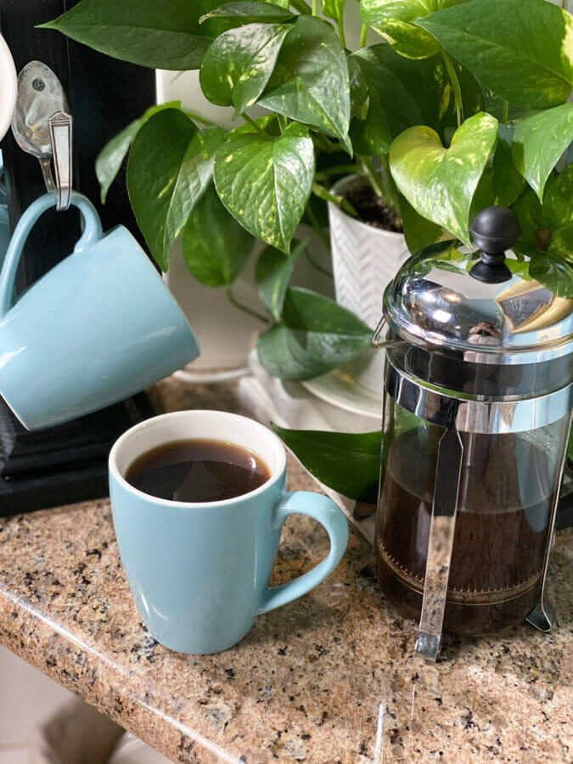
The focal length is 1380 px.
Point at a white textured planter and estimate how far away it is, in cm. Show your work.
Position in the image: (362, 276)
Endpoints: (352, 176), (376, 391)
Size in pixels = sqrt((376 - 352)^2 + (391 - 176)^2) = 216 px
Physical size: about 13.4 cm
Depth = focal length * physical size / size in pixels = 1380 * 13.4 / 216 = 85.6 cm
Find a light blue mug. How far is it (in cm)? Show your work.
Position in the image: (211, 537)
Endpoints: (193, 412), (227, 648)
Size in pixels = sqrt((227 - 193)^2 + (648 - 412)^2) = 238 px
Physical size: about 11.7 cm
Depth = focal length * physical size / size in pixels = 1380 * 11.7 / 238 = 67.8 cm
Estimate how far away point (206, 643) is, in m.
0.702
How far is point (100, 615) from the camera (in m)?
0.733
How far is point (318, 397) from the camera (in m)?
0.912
